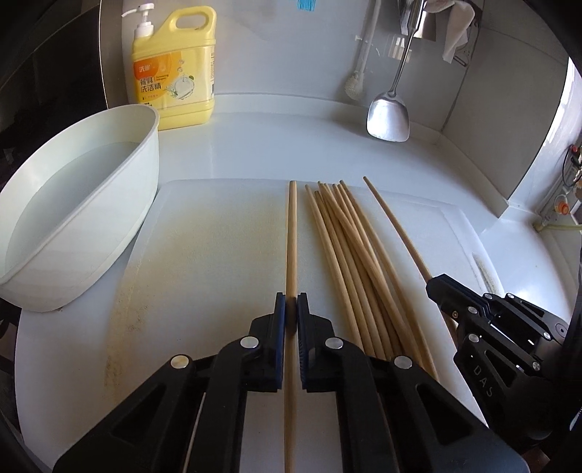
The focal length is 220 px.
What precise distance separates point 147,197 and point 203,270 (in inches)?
3.66

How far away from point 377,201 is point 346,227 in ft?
0.250

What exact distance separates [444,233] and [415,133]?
35.7cm

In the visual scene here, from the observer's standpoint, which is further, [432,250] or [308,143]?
[308,143]

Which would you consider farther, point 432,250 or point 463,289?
point 432,250

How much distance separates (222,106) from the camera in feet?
1.166

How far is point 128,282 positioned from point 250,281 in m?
0.096

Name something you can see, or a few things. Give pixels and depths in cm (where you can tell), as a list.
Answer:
- white plastic cutting board [203, 247]: 16.2 cm
- white oval plastic basin [72, 218]
- white-handled brush [358, 80]: 33.3 cm
- white pump [144, 28]
- steel spatula [389, 113]: 32.8 cm
- white tabletop [291, 149]: 28.9 cm

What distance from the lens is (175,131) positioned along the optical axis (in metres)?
0.302

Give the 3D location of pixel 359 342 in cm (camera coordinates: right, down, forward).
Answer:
(4.3, 6.2, 12.6)

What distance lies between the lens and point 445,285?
12.9cm

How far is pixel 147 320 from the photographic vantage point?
121mm

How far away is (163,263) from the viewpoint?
0.149 m

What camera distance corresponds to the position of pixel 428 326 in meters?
0.143

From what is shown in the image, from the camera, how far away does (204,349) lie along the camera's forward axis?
0.118 meters

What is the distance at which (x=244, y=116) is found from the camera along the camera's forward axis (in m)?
0.355

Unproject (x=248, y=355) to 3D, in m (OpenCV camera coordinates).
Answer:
(-0.015, 0.039, 0.071)

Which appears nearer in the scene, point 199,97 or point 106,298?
point 106,298
